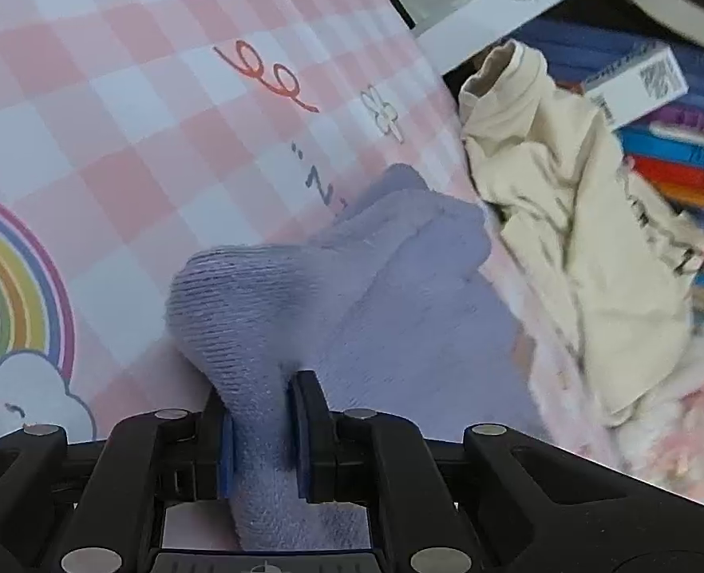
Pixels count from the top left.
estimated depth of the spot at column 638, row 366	48 cm.
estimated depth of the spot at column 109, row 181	16 cm.
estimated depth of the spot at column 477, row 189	43 cm.
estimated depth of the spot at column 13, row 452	8 cm.
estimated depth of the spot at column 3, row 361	12 cm.
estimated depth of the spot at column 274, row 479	13 cm.
